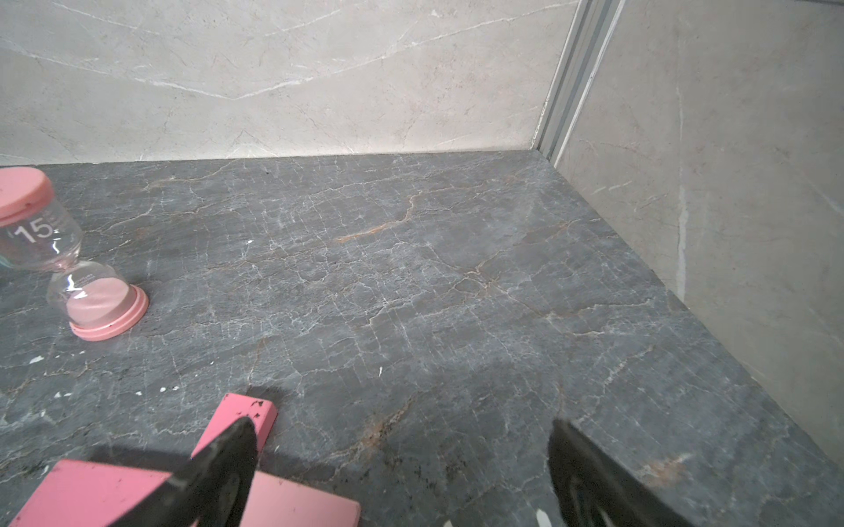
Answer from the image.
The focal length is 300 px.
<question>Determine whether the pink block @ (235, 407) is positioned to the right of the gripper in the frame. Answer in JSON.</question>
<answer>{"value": false}</answer>
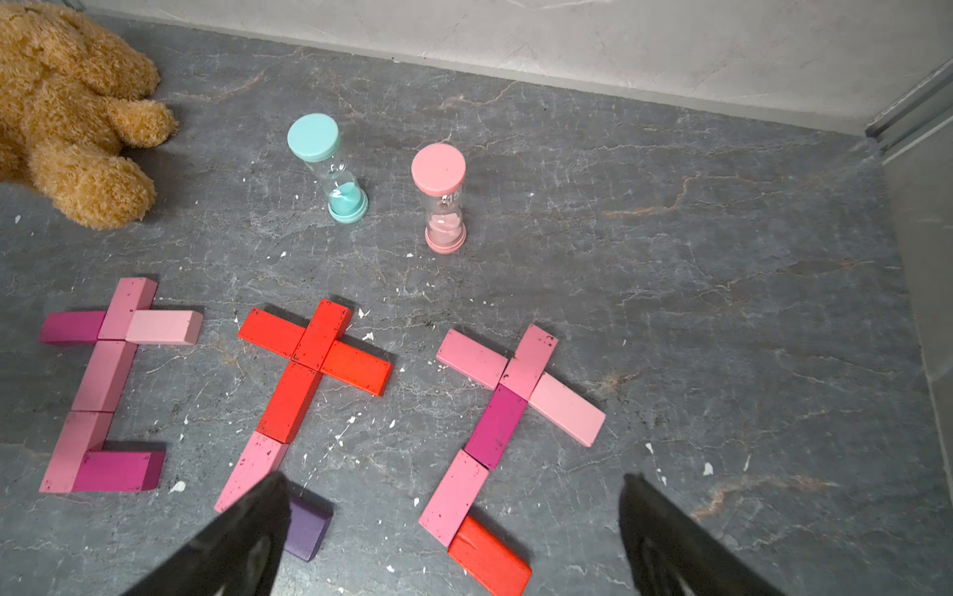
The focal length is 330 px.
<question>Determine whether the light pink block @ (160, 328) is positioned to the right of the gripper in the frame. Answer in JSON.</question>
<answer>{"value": false}</answer>
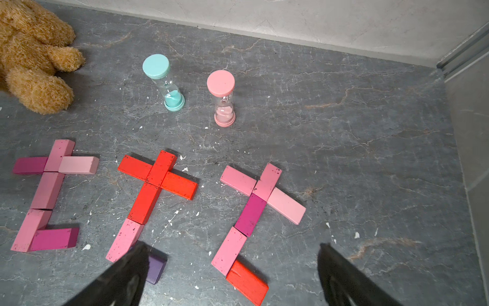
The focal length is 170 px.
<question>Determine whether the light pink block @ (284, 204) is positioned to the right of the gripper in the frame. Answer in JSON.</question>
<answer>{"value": true}</answer>
